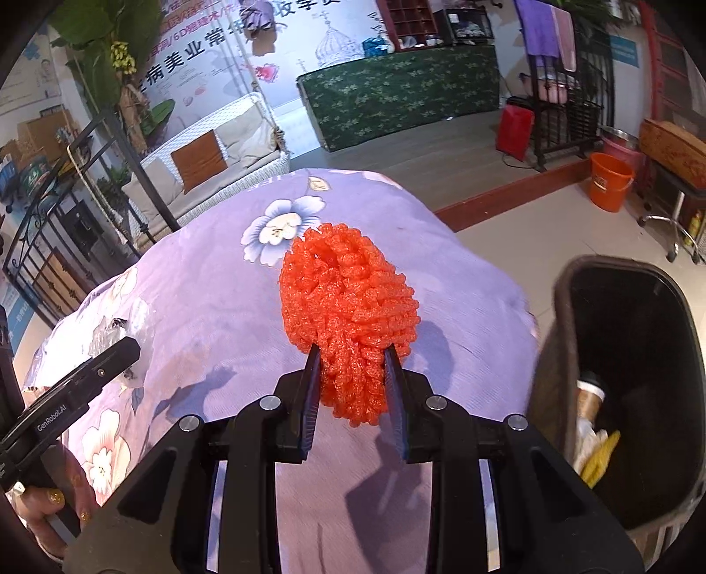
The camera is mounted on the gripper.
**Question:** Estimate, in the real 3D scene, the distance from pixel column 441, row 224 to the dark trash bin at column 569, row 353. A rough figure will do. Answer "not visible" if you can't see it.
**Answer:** It's about 19 cm.

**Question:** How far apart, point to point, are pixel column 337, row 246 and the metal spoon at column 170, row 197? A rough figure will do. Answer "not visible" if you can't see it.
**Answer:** not visible

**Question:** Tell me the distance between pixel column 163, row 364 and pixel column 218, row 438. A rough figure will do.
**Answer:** Approximately 28 cm.

